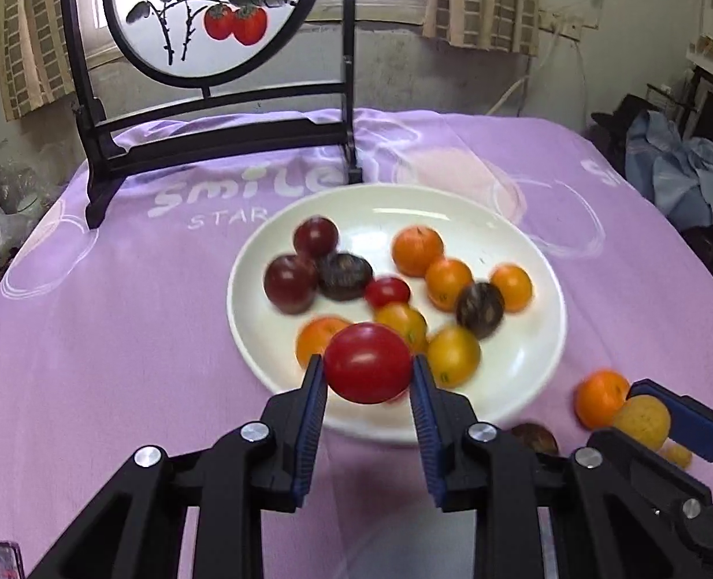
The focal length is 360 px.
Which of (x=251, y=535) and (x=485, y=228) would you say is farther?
(x=485, y=228)

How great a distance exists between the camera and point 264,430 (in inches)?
3.14

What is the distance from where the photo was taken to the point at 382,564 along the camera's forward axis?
15.5 cm

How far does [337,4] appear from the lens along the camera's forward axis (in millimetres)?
747

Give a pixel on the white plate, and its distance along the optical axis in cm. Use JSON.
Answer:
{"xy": [534, 384], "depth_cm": 19.4}

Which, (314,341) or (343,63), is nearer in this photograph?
(314,341)

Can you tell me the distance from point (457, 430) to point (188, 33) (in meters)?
0.444

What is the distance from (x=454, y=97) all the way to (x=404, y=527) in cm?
114.1

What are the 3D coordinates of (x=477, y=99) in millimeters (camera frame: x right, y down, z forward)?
(390, -615, 987)

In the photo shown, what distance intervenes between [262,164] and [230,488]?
0.429m

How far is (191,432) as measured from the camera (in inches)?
8.07

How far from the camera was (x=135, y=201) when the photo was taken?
0.389 metres

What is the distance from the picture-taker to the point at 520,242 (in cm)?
29.5

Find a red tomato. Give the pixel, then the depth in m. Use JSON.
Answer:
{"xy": [368, 363], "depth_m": 0.111}

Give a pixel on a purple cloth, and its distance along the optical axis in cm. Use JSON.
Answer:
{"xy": [112, 337], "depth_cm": 24.8}

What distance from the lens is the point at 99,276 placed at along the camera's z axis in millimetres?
291

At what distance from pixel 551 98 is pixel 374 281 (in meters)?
1.171

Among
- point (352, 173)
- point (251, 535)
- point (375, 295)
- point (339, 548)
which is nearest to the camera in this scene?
point (251, 535)

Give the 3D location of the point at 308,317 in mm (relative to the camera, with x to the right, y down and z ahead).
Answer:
(-36, 21, 267)

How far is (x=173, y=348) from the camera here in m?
0.247
